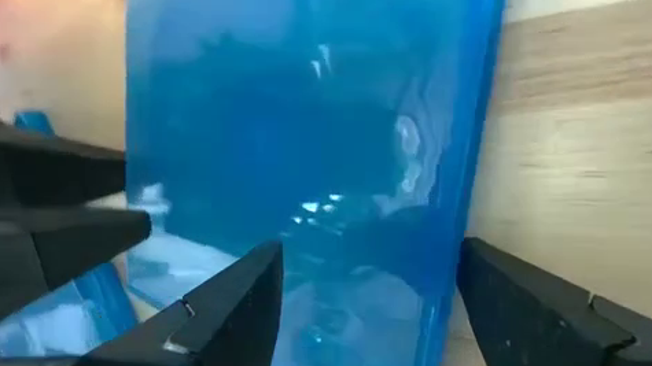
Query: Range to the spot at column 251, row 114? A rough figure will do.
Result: ~14 cm.
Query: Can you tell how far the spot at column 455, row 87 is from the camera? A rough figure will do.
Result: ~10 cm.
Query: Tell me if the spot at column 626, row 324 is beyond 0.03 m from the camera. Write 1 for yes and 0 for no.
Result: 1
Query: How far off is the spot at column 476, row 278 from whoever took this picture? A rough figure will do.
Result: ~9 cm.
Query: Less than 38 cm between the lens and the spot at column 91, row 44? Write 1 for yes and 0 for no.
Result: 1
